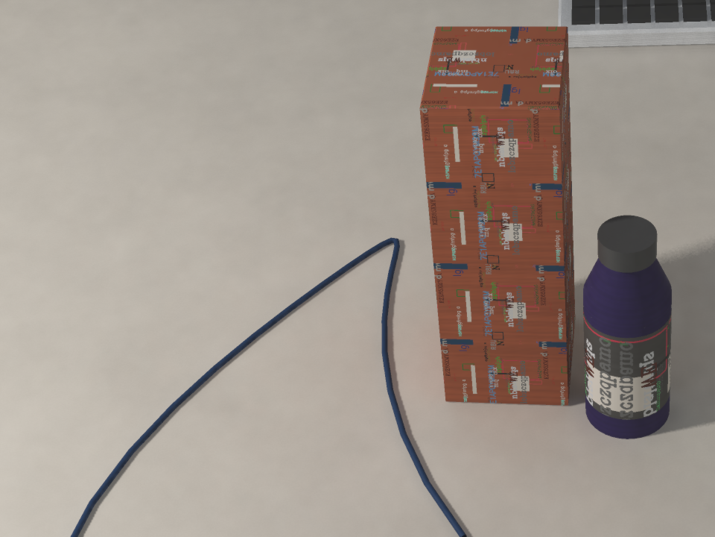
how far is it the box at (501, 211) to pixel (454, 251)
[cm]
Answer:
3.8 centimeters
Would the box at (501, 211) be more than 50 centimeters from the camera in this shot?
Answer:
yes
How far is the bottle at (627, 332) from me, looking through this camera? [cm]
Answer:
97.1 centimeters
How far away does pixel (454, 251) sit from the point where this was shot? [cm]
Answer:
98.2 centimeters
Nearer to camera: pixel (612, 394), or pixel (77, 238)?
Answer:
pixel (612, 394)
